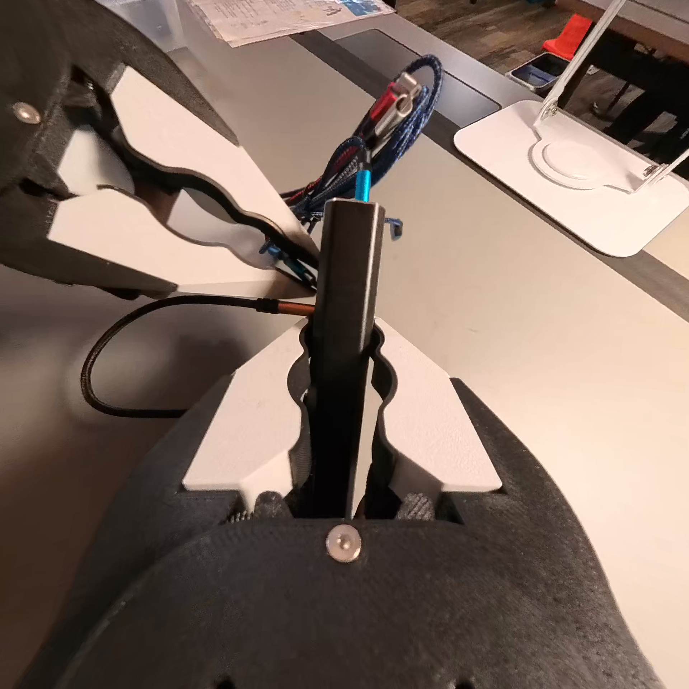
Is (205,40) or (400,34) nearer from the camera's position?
(205,40)

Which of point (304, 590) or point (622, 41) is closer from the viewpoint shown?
point (304, 590)

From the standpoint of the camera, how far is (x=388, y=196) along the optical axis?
11.61 inches

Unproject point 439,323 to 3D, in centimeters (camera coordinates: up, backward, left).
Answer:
(1.7, -23.5, -7.8)

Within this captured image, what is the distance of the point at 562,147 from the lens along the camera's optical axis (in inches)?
12.75

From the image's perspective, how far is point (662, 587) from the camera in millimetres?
168

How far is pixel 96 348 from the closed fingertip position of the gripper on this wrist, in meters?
0.183

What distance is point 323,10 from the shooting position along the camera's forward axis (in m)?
0.463

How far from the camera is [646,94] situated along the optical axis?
1.339 meters

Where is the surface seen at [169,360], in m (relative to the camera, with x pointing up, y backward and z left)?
(-0.012, -0.211, 0.128)

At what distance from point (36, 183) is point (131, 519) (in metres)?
0.113

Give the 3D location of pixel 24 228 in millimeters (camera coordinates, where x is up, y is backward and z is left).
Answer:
(38, -95, 105)

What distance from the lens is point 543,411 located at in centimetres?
20.9

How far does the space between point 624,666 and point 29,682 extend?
8.3cm

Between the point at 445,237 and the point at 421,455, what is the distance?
253 millimetres

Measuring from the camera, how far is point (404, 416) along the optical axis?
81 mm

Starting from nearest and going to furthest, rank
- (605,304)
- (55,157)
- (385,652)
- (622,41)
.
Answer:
1. (385,652)
2. (55,157)
3. (605,304)
4. (622,41)

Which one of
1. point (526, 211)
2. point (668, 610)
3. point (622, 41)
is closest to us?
point (668, 610)

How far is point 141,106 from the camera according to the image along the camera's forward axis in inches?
4.13

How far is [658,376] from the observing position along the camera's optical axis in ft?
0.735

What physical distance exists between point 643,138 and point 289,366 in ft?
8.095

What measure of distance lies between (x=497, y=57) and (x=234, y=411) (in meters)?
3.428

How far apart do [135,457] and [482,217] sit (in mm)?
352

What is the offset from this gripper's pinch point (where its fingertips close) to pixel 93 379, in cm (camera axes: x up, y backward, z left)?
(-3.8, -4.8, 17.4)

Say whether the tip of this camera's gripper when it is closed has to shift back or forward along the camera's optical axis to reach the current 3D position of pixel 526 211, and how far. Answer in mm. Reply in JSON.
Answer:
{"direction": "forward", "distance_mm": 141}

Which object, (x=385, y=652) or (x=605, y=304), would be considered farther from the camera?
(x=605, y=304)

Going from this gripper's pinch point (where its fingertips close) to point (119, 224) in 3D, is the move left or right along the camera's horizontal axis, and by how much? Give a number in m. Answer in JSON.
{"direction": "left", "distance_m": 0.081}
